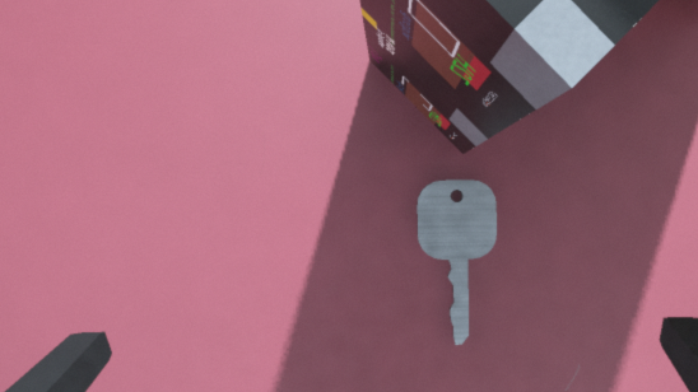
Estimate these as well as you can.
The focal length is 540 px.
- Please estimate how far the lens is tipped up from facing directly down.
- 5°
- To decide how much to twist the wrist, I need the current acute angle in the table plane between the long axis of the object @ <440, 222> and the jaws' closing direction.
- 89°
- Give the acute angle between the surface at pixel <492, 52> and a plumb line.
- 0°
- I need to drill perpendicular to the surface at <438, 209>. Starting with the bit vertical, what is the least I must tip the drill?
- 0°
